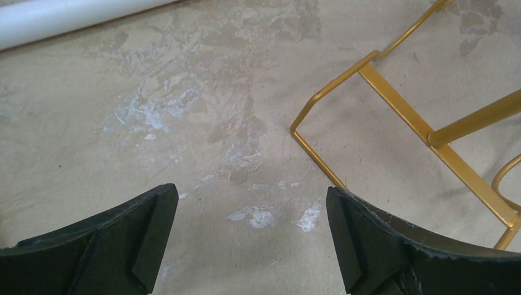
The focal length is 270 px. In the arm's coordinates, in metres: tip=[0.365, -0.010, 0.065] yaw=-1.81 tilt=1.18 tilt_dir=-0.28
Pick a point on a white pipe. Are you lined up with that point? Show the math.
White pipe: at (35, 19)
Going straight down, the gripper lands at: (246, 205)
Error right in the picture ≈ -0.161 m
Error up in the picture ≈ 0.129 m
Picture right, in the arm's axes = (cos(yaw), sin(yaw)) = (cos(-1.81), sin(-1.81)) = (-0.237, -0.972)
Picture up, in the arm's axes = (-sin(yaw), cos(yaw)) = (0.972, -0.237)
Move = error right × picture right + error up × picture up = -0.161 × (-0.237, -0.972) + 0.129 × (0.972, -0.237) = (0.164, 0.126) m
Target = tip + move = (0.365, -0.010) + (0.164, 0.126) = (0.529, 0.116) m
Distance to move = √(0.164² + 0.126²) = 0.207 m
Lined up (within 0.02 m)? 0.207 ≥ 0.02, so no
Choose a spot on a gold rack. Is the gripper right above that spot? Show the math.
Gold rack: at (505, 107)
Going straight down, the gripper lands at: (246, 205)
Error right in the picture ≈ 0.123 m
Error up in the picture ≈ 0.036 m
Picture right, in the arm's axes = (cos(yaw), sin(yaw)) = (cos(-1.81), sin(-1.81)) = (-0.237, -0.972)
Picture up, in the arm's axes = (-sin(yaw), cos(yaw)) = (0.972, -0.237)
Move = error right × picture right + error up × picture up = 0.123 × (-0.237, -0.972) + 0.036 × (0.972, -0.237) = (0.006, -0.128) m
Target = tip + move = (0.365, -0.010) + (0.006, -0.128) = (0.371, -0.138) m
Distance to move = √(0.006² + (-0.128)²) = 0.128 m
Lined up (within 0.02 m)? 0.128 ≥ 0.02, so no
